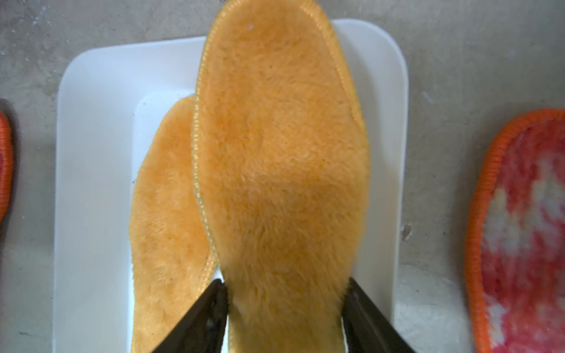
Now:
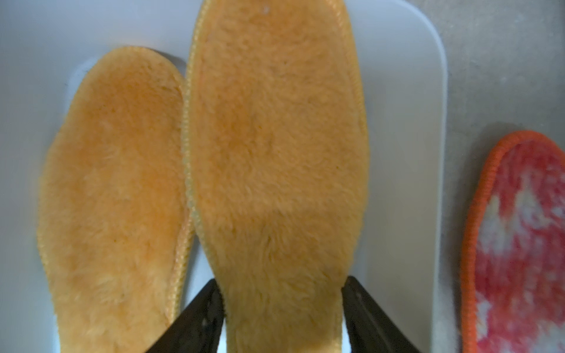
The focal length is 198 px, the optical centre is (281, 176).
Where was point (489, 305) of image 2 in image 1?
[503, 310]
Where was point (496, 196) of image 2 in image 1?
[501, 189]
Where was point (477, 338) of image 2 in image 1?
[491, 345]
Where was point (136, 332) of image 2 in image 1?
[176, 307]
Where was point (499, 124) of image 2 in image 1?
[510, 106]
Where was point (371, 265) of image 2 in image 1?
[364, 263]
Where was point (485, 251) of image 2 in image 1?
[493, 250]
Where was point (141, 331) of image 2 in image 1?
[179, 306]
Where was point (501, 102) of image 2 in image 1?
[511, 80]
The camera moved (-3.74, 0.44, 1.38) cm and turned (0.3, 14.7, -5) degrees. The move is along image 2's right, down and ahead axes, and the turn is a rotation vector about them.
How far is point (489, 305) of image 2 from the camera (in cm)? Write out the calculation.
In image 1: (503, 310)
Lens distortion: small, but non-square pixels can throw off triangulation
Estimated depth ≈ 10.8 cm
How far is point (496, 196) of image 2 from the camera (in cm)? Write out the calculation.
In image 1: (501, 189)
Lens distortion: small
Corrected for the turn = (501, 189) rotated by (-0.3, -14.7, 5) degrees = (410, 201)
Shift in x = 410 - 496 = -86 px
Pixels from centre = 410 - 281 = 129 px
Depth = (focal length · move right - pixels from centre · move ahead) / shift = (198 · (-3.74) - 129 · 1.38) / (-86) = (-740.52 - 178.02) / (-86) = -918.54 / (-86) = 10.7 cm
